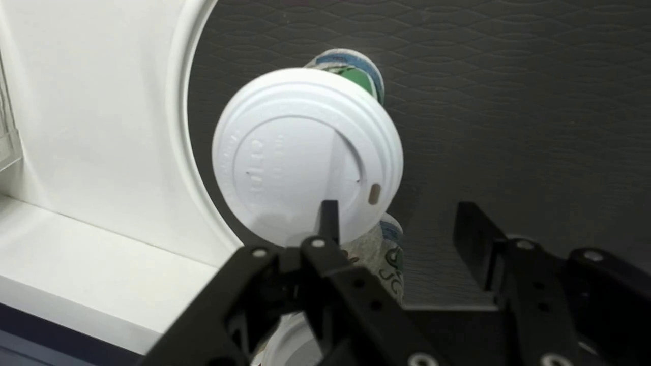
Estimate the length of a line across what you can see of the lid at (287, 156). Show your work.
True span ≈ 8.8 cm
Endpoints: (212, 160), (402, 152)
Apparent span = √((402 − 212)² + (160 − 152)²) = 190 px
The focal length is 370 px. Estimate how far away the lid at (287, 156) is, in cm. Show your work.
Depth = focal length × true span ÷ apparent span = 370 × 8.8 ÷ 190 = 17.1 cm
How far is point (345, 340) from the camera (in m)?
0.086
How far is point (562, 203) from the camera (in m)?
0.282
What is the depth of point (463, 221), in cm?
16.0
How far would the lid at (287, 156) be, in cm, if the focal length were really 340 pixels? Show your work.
Depth = focal length × true span ÷ apparent span = 340 × 8.8 ÷ 190 = 15.7 cm
